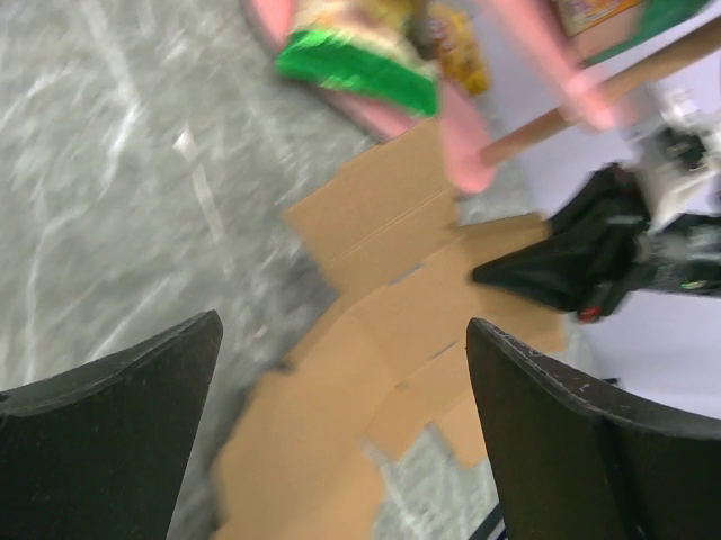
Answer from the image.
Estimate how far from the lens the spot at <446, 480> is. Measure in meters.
0.428 m
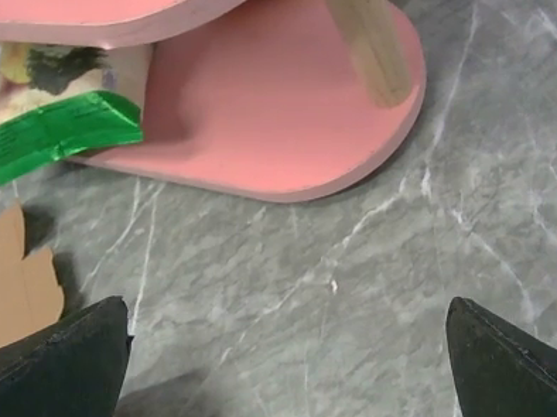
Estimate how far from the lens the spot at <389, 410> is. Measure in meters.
0.316 m
